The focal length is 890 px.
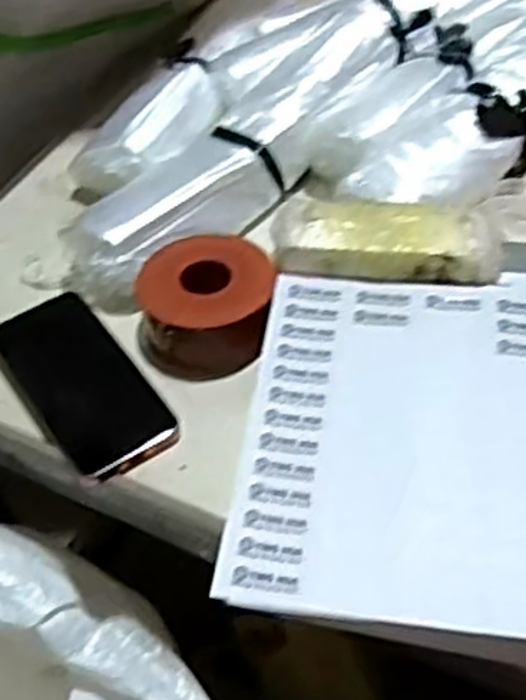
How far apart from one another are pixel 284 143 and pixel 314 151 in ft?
0.084

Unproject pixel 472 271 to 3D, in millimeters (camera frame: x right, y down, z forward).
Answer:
(144, -53, 625)

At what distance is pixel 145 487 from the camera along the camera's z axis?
58.5cm

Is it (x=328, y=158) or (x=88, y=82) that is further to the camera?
(x=88, y=82)

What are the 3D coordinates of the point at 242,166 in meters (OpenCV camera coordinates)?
(-0.016, -0.144, 0.716)

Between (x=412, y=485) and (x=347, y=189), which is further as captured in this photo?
(x=347, y=189)

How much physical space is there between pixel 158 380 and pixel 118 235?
119mm

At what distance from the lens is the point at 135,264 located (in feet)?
2.202

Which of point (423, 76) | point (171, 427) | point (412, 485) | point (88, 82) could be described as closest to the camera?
point (412, 485)

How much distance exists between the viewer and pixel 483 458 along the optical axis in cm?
53.9

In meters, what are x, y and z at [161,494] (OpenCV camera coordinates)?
(-0.067, 0.096, 0.581)

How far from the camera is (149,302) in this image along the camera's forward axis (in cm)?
62.4

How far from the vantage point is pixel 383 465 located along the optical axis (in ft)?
1.772

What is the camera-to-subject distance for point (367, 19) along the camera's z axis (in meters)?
0.809

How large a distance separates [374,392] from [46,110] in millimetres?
572

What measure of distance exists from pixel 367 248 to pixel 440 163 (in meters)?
0.119

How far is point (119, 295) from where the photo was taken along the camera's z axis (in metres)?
0.671

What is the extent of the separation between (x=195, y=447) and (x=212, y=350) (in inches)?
2.86

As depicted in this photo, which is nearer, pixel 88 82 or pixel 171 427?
pixel 171 427

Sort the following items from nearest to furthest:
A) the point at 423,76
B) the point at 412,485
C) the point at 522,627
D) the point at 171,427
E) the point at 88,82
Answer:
the point at 522,627 → the point at 412,485 → the point at 171,427 → the point at 423,76 → the point at 88,82

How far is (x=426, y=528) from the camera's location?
0.512 metres

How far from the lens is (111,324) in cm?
65.8

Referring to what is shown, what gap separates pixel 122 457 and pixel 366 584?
0.191m
